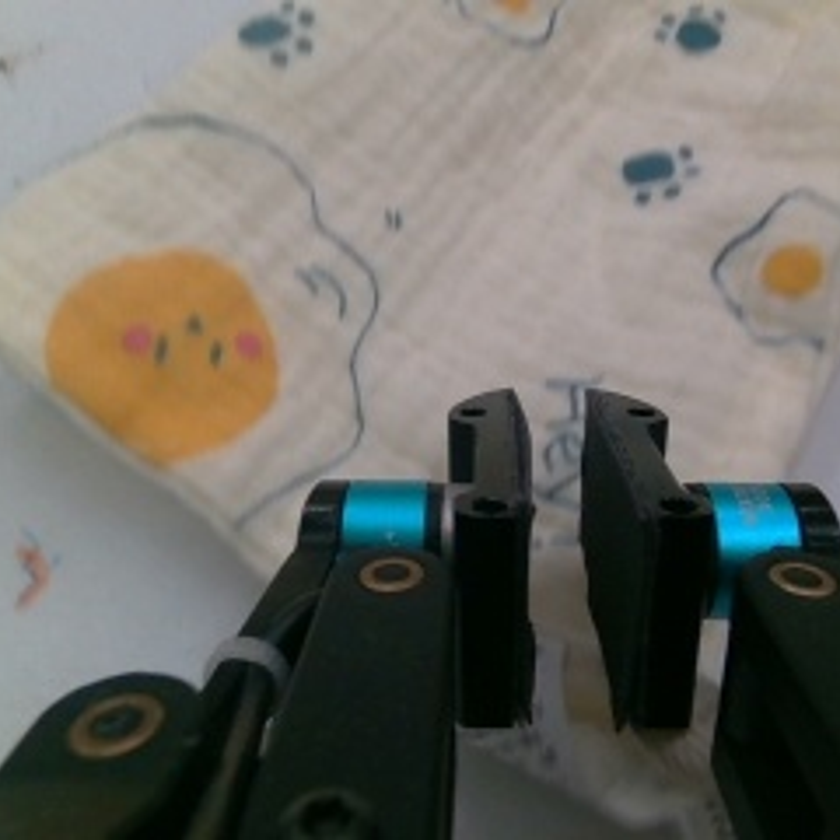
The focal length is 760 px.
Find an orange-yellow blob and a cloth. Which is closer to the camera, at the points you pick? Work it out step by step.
Orange-yellow blob: pixel (159, 348), depth ≈ 12.9 cm
Cloth: pixel (446, 201), depth ≈ 15.0 cm
Comparison: 12.9 < 15.0
Closer to the camera: orange-yellow blob
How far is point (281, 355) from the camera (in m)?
0.127
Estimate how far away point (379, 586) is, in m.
0.069
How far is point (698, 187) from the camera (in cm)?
15.1
